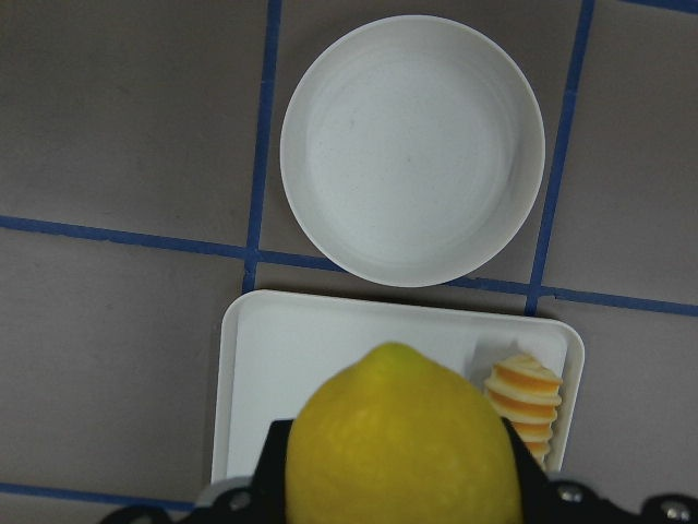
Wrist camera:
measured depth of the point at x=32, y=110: 38.8 centimetres
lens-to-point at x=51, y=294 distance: 41.6 centimetres
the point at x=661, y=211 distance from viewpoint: 41.9 centimetres
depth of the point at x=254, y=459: 45.0 centimetres
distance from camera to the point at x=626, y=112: 40.3 centimetres
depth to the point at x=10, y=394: 43.2 centimetres
